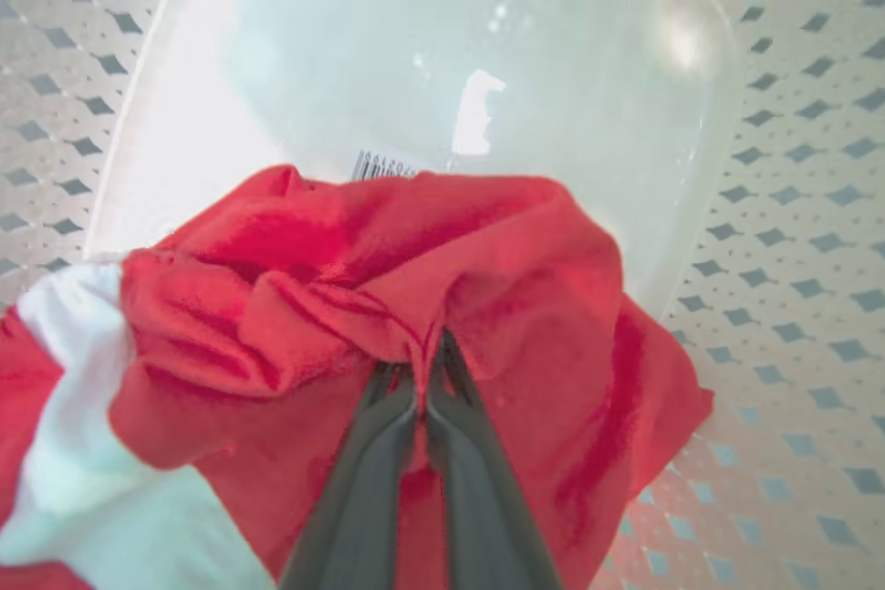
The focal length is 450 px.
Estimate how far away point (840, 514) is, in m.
0.103
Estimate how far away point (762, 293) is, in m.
0.141
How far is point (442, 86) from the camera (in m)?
0.162
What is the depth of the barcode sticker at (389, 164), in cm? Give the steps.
Real size ≈ 2.3 cm
Edge pixels: (354, 164), (416, 164)
Size in pixels = 416 − 354 = 62 px
Depth = focal length × real size ÷ size in pixels = 450 × 2.3 ÷ 62 = 16.7 cm
